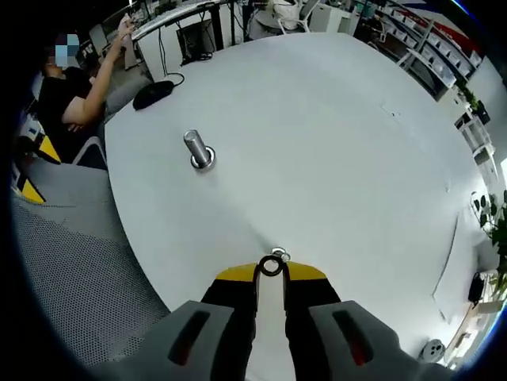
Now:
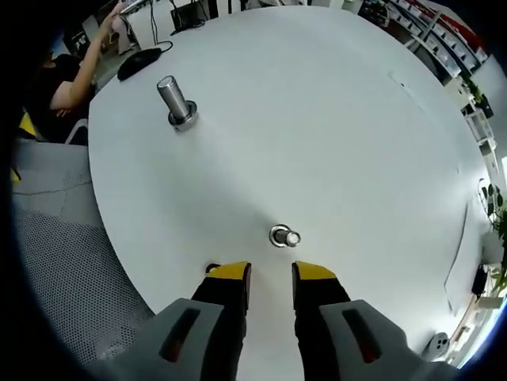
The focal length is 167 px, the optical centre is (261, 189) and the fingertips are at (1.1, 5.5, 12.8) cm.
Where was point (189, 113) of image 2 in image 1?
[209, 159]
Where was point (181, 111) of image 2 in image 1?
[203, 158]
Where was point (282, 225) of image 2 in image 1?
[279, 247]
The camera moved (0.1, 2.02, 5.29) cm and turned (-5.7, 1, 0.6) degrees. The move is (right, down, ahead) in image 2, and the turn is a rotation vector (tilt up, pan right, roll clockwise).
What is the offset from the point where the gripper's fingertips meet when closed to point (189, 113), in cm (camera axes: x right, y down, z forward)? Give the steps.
Match in image 1: (209, 159)
Lens distortion: too large to triangulate
Depth ≈ 15.8 cm
Right of the camera ≈ -7.9 cm
Down from the camera ≈ -8.3 cm
Offset = (right, down, depth) − fingertips = (-7.9, -8.3, 15.8) − (1.1, 5.5, 12.8) = (-9.0, -13.8, 3.0) cm
Between the fingers? no
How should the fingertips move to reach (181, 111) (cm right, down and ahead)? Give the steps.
Match in image 1: (203, 158)
Lens distortion: too large to triangulate
Depth ≈ 14.9 cm
Right of the camera ≈ -8.5 cm
Down from the camera ≈ -8.3 cm
Offset = (right, down, depth) − fingertips = (-8.5, -8.3, 14.9) − (1.1, 5.5, 12.8) = (-9.6, -13.8, 2.1) cm
Between the fingers? no
